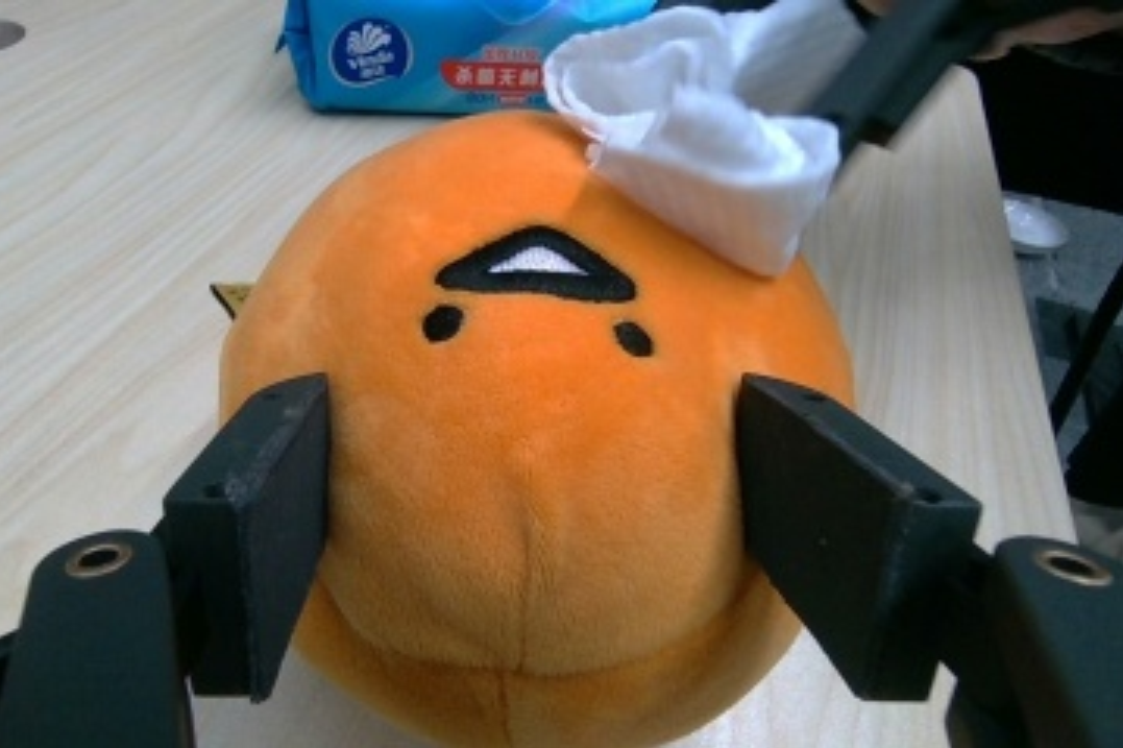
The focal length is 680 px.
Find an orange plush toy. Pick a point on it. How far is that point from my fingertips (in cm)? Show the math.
Where the fingertips would meet: at (530, 421), depth ≈ 11.4 cm
Orange plush toy: at (548, 611), depth ≈ 7.8 cm
Ahead = object depth - fingertip depth = 7.8 - 11.4 = -3.6 cm
Right of the fingertips ≈ -0.1 cm
Down from the fingertips ≈ 1.9 cm
Total distance = sqrt(ahead^2 + right^2 + down^2) = sqrt((-3.6)^2 + (-0.1)^2 + 1.9^2) = 4.1 cm
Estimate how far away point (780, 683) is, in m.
0.156
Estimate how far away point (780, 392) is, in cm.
8.5
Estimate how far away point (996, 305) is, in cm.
25.3
